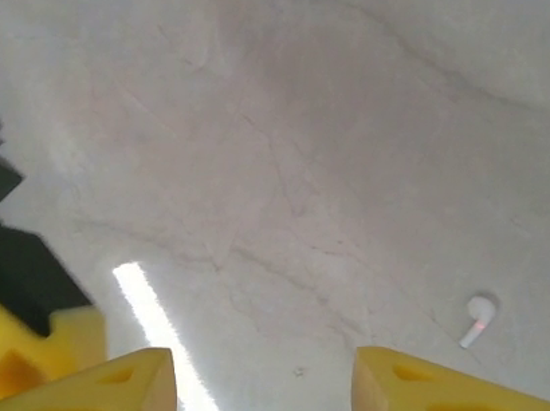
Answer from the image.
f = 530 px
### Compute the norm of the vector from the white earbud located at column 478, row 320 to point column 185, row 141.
237 millimeters

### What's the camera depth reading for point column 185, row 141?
399 millimeters

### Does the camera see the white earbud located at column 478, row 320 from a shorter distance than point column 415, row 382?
Nope

